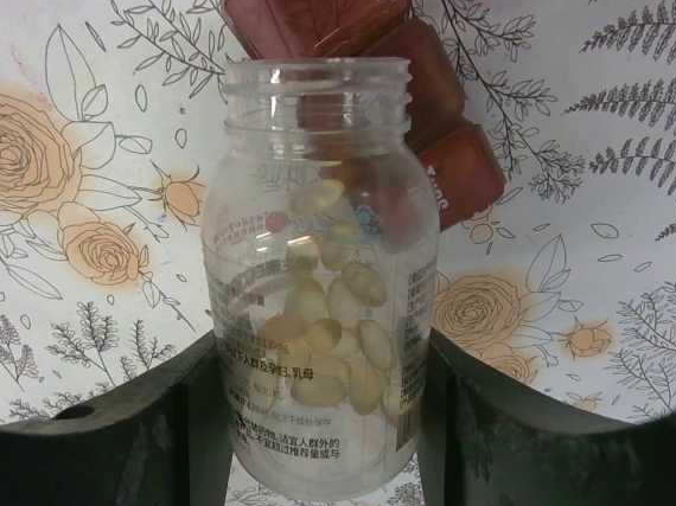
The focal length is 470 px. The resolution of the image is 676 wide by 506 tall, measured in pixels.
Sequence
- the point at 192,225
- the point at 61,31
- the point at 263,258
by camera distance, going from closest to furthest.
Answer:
the point at 263,258 < the point at 61,31 < the point at 192,225

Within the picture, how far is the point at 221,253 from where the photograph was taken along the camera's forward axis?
0.088 m

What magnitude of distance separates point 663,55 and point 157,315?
0.191 meters

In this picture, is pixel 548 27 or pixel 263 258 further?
pixel 548 27

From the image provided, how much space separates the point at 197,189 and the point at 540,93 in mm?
112

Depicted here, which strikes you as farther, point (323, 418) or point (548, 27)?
point (548, 27)

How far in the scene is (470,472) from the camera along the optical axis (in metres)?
0.079

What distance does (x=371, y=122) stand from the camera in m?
0.085

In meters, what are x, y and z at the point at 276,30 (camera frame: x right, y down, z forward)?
(-0.014, -0.052, 0.110)

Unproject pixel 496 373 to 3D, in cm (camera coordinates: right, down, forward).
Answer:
(3.2, 2.5, 9.5)

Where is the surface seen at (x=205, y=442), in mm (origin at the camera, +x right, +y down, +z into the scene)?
(-29, 41, 98)

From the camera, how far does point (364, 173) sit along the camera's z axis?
3.37 inches

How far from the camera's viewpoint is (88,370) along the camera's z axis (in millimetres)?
192

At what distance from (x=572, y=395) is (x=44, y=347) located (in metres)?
0.235

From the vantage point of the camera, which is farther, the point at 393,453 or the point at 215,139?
the point at 215,139

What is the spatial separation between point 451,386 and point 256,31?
91 mm

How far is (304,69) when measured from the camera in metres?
0.079

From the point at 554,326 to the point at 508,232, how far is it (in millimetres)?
54

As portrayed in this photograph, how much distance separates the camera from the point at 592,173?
0.159m

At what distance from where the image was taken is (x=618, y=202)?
16.5 centimetres

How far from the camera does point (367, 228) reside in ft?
0.279

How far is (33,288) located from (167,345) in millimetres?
54

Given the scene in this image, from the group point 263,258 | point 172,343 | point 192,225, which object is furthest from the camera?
point 172,343
